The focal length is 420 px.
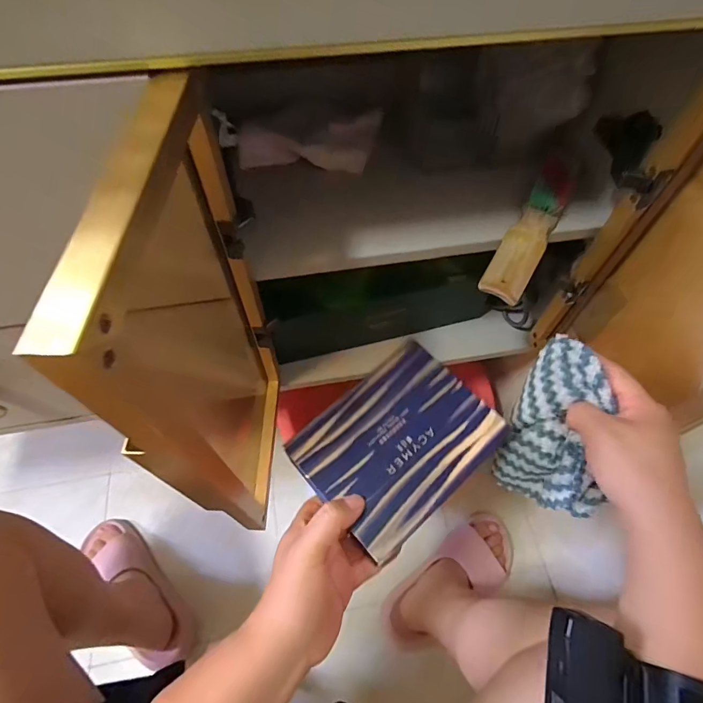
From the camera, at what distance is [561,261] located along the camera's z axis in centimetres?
55.8

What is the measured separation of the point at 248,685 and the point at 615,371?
0.330 m

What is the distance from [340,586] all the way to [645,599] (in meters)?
0.201

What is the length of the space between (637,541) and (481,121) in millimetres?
406

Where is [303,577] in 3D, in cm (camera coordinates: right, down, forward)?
(-3.2, 15.1, 28.1)

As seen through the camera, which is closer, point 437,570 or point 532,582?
point 437,570

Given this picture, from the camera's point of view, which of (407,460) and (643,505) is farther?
(407,460)

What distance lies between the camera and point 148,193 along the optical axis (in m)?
0.182

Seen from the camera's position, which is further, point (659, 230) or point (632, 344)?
point (632, 344)

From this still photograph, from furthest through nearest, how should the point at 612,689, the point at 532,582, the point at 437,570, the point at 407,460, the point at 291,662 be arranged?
the point at 532,582 > the point at 437,570 > the point at 407,460 > the point at 291,662 > the point at 612,689

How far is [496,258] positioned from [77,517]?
82.0cm

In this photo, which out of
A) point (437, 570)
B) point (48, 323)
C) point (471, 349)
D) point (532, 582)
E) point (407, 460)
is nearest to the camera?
point (48, 323)

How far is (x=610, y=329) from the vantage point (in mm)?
501

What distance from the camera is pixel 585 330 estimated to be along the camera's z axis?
0.538m

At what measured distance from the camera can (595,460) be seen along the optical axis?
29.2cm

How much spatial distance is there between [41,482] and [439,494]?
0.830m

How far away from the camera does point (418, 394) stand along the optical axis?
1.164ft

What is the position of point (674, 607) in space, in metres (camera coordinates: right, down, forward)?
(0.187, 0.148, 0.243)

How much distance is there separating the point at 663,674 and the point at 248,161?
50.9 cm

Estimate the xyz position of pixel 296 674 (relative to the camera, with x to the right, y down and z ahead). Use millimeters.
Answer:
(-35, 203, 265)

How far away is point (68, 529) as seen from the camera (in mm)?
748

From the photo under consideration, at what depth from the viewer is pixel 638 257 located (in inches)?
17.89

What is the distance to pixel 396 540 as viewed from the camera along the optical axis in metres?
0.302
